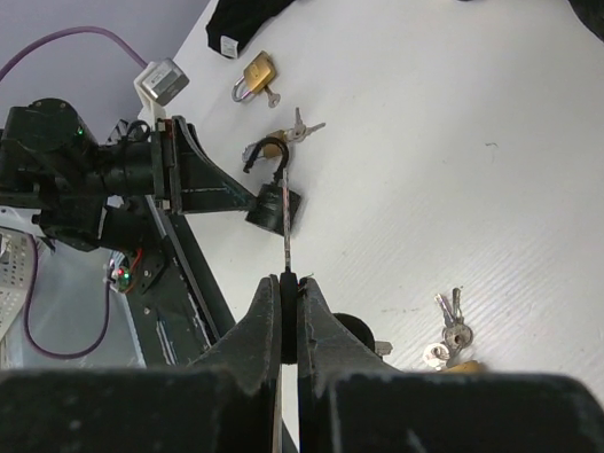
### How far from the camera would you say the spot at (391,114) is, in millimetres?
439 millimetres

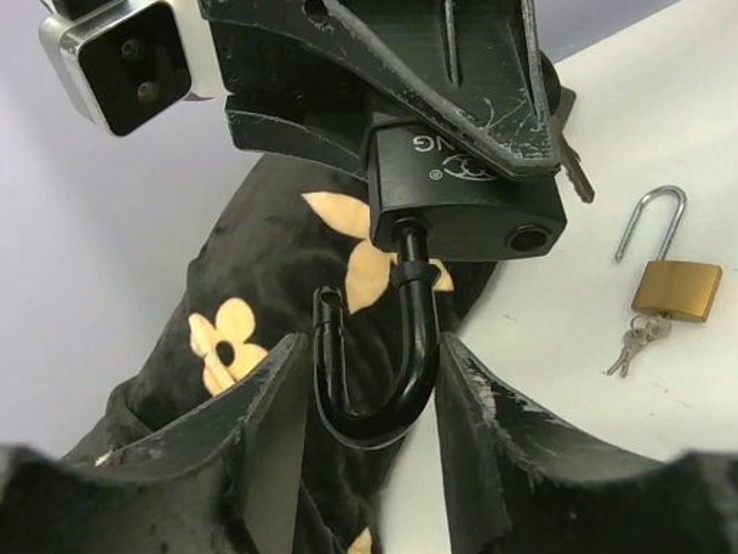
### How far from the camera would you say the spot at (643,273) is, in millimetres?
459 millimetres

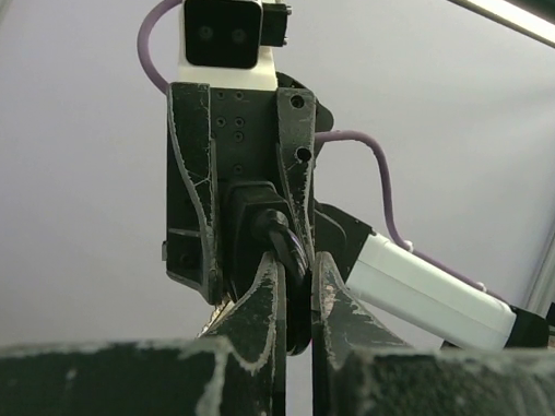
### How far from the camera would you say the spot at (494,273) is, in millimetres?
687 millimetres

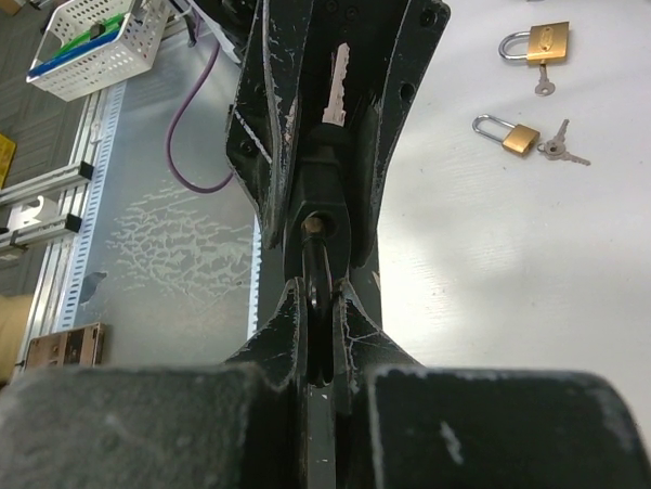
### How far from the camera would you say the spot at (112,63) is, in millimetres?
796 millimetres

